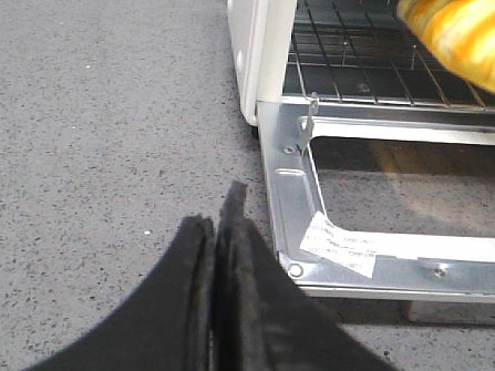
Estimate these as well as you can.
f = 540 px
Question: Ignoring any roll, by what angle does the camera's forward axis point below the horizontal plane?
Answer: 39 degrees.

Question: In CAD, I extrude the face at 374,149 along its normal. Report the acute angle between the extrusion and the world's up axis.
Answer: 1 degree.

